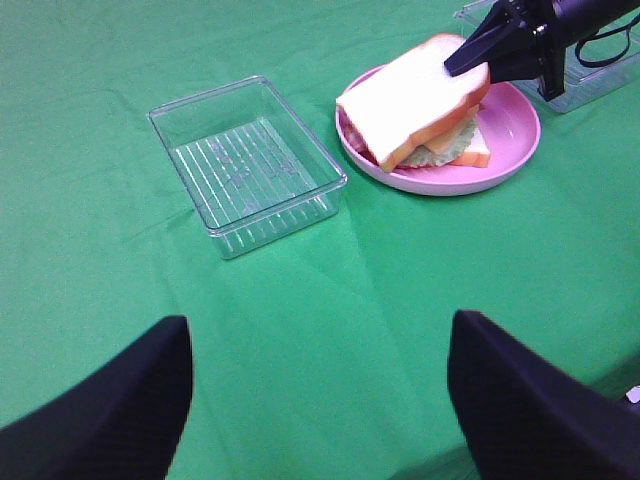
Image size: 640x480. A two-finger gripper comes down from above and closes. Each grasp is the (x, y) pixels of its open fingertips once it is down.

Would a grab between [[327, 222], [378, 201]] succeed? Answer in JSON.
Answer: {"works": false, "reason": "slips"}

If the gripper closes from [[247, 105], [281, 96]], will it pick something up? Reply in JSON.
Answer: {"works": false, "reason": "finger_hits_object"}

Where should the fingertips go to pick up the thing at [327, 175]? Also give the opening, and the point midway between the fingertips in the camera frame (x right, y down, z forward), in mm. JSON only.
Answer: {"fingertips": [[282, 160], [328, 142]], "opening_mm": 55, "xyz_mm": [-13, -70, 511]}

